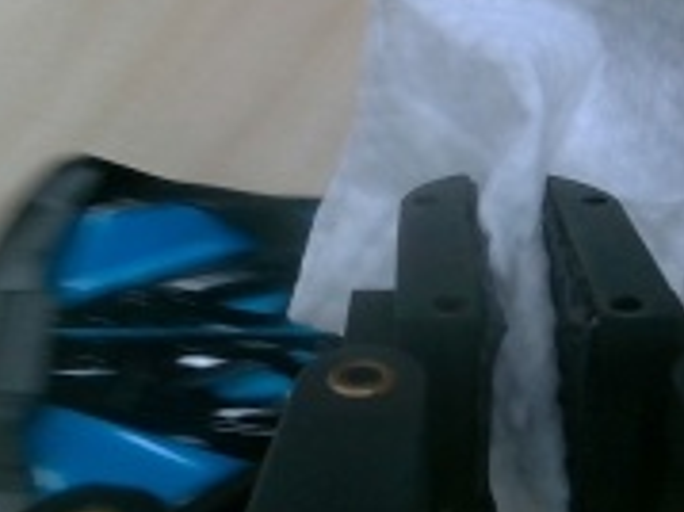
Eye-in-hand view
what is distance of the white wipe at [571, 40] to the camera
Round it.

4 inches

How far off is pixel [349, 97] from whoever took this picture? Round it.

8 inches

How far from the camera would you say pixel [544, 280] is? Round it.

4 inches

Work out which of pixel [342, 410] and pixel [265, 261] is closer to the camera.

pixel [342, 410]

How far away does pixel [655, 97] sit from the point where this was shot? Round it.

4 inches

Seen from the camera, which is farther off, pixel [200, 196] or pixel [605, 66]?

pixel [200, 196]

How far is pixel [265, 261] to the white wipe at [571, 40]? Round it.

3 inches

